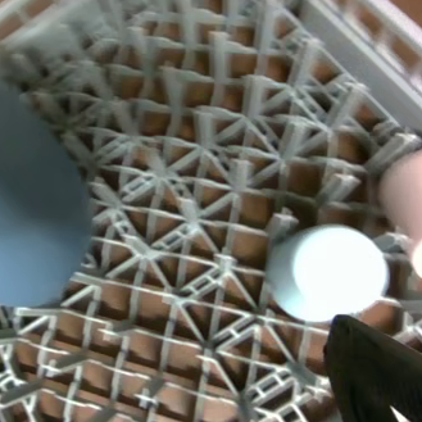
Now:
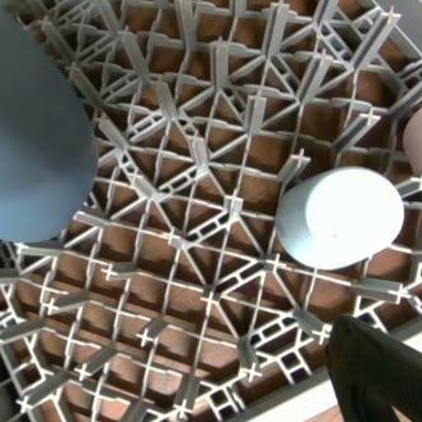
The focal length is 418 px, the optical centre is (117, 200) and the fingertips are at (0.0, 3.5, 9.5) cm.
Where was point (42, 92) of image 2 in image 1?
[39, 160]
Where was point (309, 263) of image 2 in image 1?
[300, 316]
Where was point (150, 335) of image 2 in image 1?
[148, 394]
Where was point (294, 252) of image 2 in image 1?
[285, 305]
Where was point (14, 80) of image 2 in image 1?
[15, 153]
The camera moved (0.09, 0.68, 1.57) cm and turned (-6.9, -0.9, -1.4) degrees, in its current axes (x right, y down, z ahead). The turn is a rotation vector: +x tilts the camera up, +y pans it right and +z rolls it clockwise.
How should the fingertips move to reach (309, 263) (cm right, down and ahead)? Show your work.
Match in image 1: (300, 316)
Lens distortion: small
Without the rotation = (300, 316) rotated by (6.9, 0.9, 1.4) degrees = (301, 268)
Parallax in x = 301 − 309 = -8 px, too small to triangulate
Estimated depth ≈ 31.5 cm
Right of the camera = (x − centre x) × depth ÷ focal length = (309 − 117) × 31.5 ÷ 418 = 14.5 cm
Down from the camera = (y − centre y) × depth ÷ focal length = (263 − 200) × 31.5 ÷ 418 = 4.7 cm
Offset = (right, down, depth) − fingertips = (14.5, 4.7, 31.5) − (0.0, 3.5, 9.5) = (14.5, 1.2, 22.0) cm
Would closing now pinch that exact spot? no
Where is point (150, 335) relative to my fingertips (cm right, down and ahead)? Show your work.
Match in image 1: (148, 394)
Lens distortion: small
Without the rotation = (148, 394) rotated by (6.9, 0.9, 1.4) degrees = (149, 337)
Parallax in y = 337 − 335 = 2 px, too small to triangulate
Estimated depth ≈ 31.2 cm
Right of the camera = (x − centre x) × depth ÷ focal length = (150 − 117) × 31.2 ÷ 418 = 2.5 cm
Down from the camera = (y − centre y) × depth ÷ focal length = (335 − 200) × 31.2 ÷ 418 = 10.1 cm
Offset = (right, down, depth) − fingertips = (2.5, 10.1, 31.2) − (0.0, 3.5, 9.5) = (2.5, 6.6, 21.7) cm
Would closing now pinch that exact spot? no
